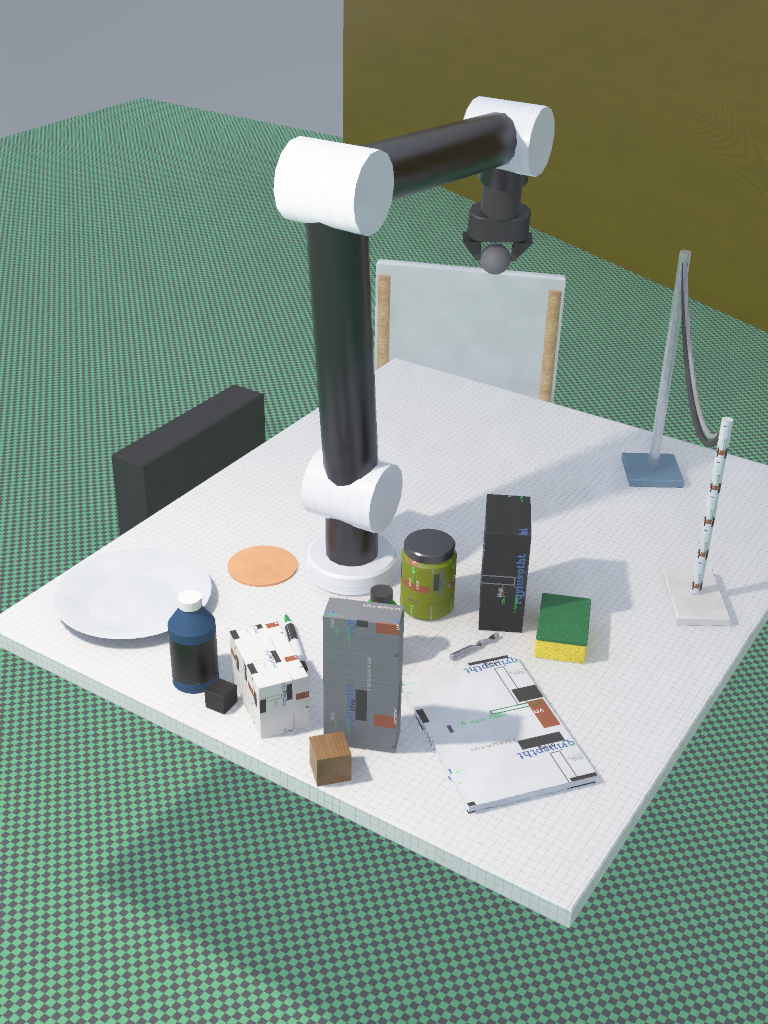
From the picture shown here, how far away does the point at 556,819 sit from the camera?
1.454 m

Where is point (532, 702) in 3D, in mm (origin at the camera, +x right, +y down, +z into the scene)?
(191, 245, 1611)

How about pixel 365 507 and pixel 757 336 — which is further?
pixel 757 336

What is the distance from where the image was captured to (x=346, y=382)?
1.648 metres

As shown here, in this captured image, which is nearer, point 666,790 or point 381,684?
point 381,684

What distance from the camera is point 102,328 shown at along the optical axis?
4527 millimetres

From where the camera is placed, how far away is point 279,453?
2.179 metres

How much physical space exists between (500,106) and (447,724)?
3.007ft

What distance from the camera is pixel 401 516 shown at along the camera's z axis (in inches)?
79.19

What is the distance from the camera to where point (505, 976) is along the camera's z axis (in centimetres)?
219.3

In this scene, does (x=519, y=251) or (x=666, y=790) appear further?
(x=666, y=790)

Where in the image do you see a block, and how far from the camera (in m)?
(221, 696), 1.583 m

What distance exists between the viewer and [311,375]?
166.51 inches

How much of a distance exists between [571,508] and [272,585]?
20.64 inches

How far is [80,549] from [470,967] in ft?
5.305

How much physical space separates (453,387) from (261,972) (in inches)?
44.29

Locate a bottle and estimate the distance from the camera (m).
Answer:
(192, 644), 1.589 m

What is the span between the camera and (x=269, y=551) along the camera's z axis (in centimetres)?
191.1

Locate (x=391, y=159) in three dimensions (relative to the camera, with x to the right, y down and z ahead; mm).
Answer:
(9, -440, 1563)
